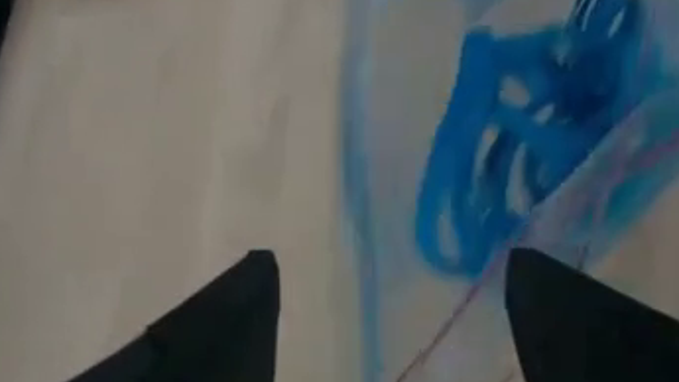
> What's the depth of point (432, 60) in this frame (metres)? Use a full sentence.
From where the picture was taken, point (432, 60) is about 0.321 m away.
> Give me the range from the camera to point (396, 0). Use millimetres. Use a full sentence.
Point (396, 0) is at a depth of 337 mm.
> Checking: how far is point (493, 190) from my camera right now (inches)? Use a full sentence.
Point (493, 190) sits 11.3 in from the camera.
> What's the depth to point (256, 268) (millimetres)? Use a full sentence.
Along the camera's viewing axis, point (256, 268) is 96 mm out.
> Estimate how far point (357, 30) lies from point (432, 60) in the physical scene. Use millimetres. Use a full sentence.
The distance separating point (432, 60) and point (357, 30) is roughly 46 mm.
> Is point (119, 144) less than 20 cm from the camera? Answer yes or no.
no
